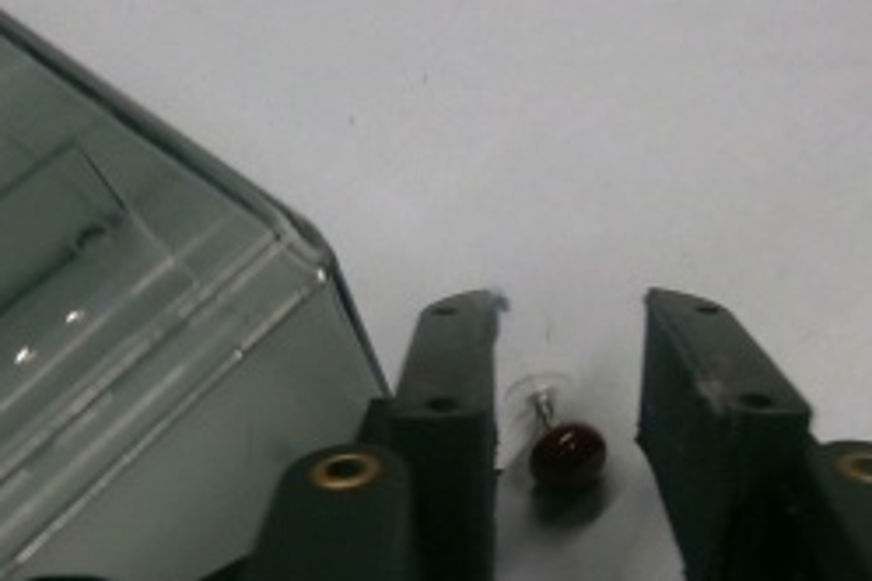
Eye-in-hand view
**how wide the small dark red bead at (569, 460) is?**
~0.4 inches

